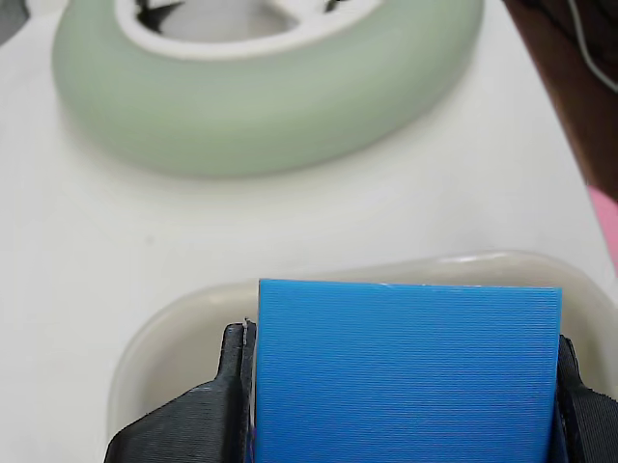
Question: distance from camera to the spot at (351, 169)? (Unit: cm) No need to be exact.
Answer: approximately 37cm

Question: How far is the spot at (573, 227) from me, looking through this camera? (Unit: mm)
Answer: approximately 334mm

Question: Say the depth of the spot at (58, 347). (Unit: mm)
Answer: approximately 323mm

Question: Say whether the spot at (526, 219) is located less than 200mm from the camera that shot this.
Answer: no

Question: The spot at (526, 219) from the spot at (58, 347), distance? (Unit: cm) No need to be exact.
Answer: approximately 26cm

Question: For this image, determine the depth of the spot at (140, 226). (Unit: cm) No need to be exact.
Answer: approximately 36cm

